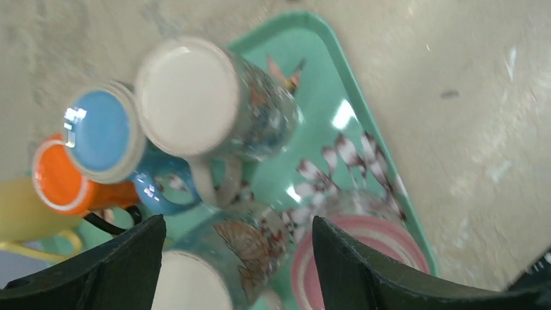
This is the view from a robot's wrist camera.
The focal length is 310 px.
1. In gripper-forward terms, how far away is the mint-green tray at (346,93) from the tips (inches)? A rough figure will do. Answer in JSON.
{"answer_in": 7}
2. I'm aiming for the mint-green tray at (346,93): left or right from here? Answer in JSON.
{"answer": "right"}
